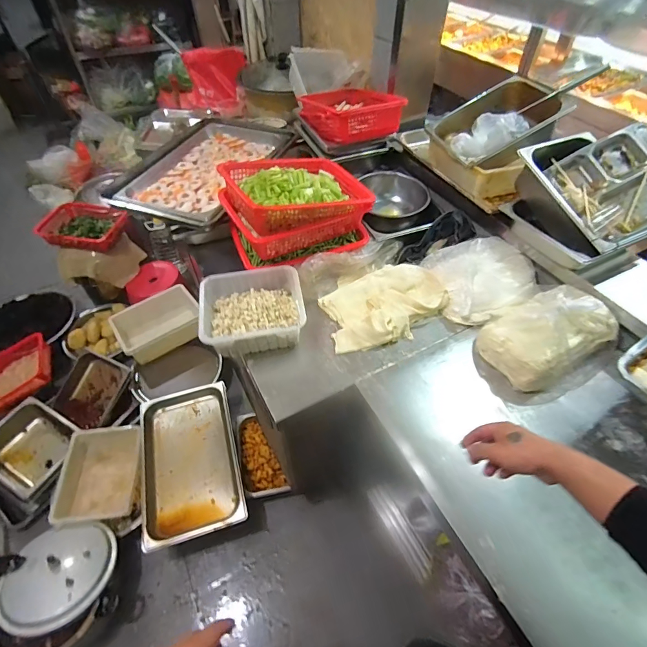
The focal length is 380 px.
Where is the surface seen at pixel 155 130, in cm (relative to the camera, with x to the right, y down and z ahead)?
(-69.2, -79.6, 157.4)

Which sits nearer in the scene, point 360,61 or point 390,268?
point 390,268

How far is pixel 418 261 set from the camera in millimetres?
1135

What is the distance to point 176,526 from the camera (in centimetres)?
126.2

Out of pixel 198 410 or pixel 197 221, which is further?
pixel 198 410

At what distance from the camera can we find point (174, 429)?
4.857ft

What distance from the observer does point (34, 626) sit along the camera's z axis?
3.422ft

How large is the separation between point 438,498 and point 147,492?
1061 millimetres

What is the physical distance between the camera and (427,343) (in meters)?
0.934

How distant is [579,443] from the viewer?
774mm

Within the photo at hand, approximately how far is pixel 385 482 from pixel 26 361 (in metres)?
1.730

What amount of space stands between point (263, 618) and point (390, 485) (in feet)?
1.968

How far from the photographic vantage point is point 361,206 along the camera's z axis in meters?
1.009

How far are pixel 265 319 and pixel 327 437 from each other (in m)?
0.770

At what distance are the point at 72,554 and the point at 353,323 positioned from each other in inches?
44.31

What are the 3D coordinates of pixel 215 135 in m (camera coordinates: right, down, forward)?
(-0.391, -0.683, 1.388)

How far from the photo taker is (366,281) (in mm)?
1020

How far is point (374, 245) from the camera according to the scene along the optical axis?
1.084 metres

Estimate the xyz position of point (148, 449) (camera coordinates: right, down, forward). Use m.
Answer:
(-0.650, 0.468, 1.420)

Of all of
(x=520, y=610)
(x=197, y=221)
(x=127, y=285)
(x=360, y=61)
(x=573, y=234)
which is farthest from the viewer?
(x=127, y=285)

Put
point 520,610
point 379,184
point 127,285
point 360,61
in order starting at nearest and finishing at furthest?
1. point 520,610
2. point 379,184
3. point 360,61
4. point 127,285

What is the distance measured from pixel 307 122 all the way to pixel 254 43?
2.515ft
